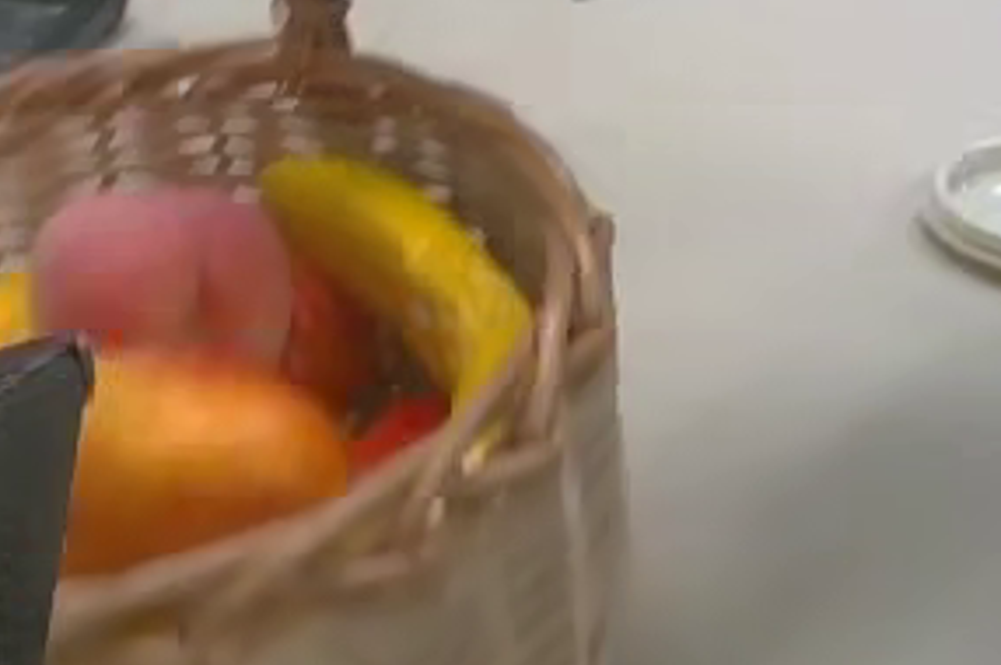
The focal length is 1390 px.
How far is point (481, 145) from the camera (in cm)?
30.0
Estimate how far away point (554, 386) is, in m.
0.230
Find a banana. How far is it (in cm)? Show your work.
Position in the image: (386, 267)
Opposite edges: (354, 301), (446, 209)
Size in pixels = sqrt((446 - 354)^2 + (301 - 209)^2) = 130 px
Actual size ≈ 2.9 cm
Depth = focal length * actual size / size in pixels = 1390 * 2.9 / 130 = 31.0 cm
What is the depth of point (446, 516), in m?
0.206
